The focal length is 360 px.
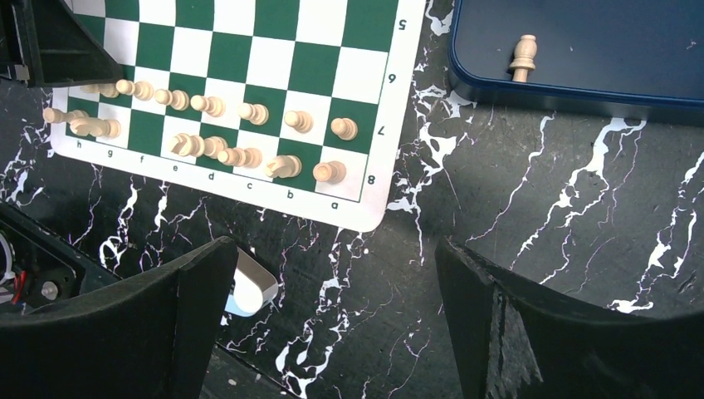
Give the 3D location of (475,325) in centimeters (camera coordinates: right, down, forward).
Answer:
(3.6, 3.5, 10.4)

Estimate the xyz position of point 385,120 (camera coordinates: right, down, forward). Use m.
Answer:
(0.024, -0.060, 0.263)

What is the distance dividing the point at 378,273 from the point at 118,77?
275 mm

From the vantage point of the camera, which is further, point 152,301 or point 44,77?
point 44,77

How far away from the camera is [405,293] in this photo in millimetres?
275

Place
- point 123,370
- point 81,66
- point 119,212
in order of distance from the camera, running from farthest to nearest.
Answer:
point 119,212, point 81,66, point 123,370

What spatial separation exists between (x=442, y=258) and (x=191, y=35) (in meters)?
0.280

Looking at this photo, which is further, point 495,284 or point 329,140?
point 329,140

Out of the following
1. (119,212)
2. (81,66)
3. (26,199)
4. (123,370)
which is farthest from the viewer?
(26,199)

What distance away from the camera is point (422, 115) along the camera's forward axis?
257 millimetres

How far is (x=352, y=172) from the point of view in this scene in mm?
274

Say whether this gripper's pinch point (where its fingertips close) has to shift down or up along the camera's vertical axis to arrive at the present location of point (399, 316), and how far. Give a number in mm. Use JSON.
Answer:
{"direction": "down", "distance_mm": 70}

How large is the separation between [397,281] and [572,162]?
0.146m

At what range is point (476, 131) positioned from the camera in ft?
0.818

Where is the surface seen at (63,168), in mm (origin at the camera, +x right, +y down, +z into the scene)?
(-284, -34, 350)

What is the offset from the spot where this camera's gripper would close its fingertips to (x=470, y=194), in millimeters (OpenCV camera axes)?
(91, -23, 106)

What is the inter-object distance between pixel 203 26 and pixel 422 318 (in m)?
0.292

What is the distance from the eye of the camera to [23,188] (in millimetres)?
367

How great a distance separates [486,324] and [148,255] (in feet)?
1.084

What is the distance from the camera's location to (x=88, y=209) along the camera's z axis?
1.140ft

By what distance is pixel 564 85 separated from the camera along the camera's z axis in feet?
0.754

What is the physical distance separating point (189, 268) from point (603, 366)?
10.3 cm

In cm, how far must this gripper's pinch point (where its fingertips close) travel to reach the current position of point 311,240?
14.4

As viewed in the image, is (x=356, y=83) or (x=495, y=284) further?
(x=356, y=83)

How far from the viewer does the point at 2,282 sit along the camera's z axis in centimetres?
36.2

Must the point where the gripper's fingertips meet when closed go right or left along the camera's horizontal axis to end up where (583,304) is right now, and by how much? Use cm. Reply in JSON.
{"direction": "right", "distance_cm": 5.7}

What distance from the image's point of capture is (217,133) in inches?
11.81
